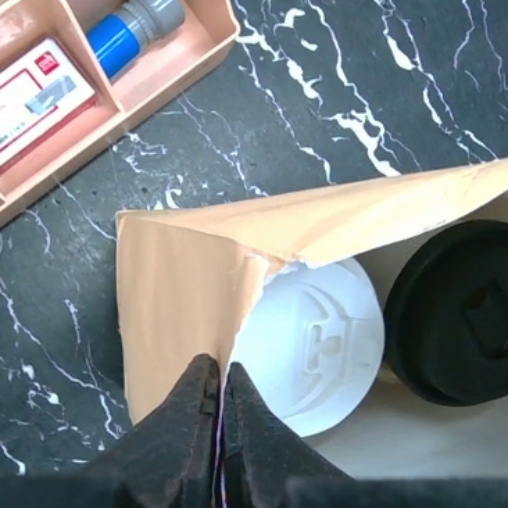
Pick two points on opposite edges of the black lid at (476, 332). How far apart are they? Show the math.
Actual span ≈ 7.7 cm
Opposite edges: (473, 221), (479, 403)
Apparent span = √((479 - 473)² + (403 - 221)²) = 182 px
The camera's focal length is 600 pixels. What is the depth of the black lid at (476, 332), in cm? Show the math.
Distance from the camera = focal length × actual span / apparent span = 600 × 7.7 / 182 = 25.4 cm
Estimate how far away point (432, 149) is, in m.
0.409
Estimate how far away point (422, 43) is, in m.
0.406
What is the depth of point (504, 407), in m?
0.283
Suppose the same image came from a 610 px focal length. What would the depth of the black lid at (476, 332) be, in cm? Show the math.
Distance from the camera = focal length × actual span / apparent span = 610 × 7.7 / 182 = 25.8 cm
